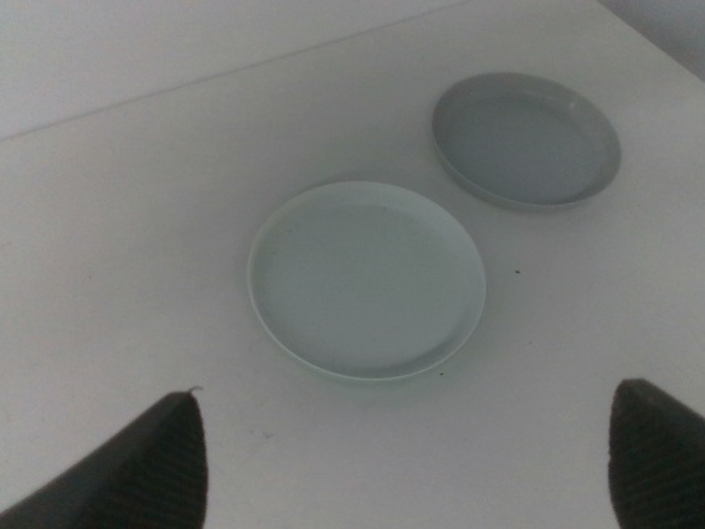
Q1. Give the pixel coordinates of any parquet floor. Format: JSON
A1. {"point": null}

Q2. distance camera the point at column 254, row 490
(in millimetres) Format: JSON
A2. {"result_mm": 436}

Q3. depth from camera for the point at column 338, row 85
(in millimetres) Format: JSON
A3. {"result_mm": 683}

Q4. Point to a white bowl, then give the depth in millimetres. Format: JSON
A4. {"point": [366, 276], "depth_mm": 537}

Q5. Locate a grey bowl with one point. Format: JSON
A5. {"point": [526, 140]}

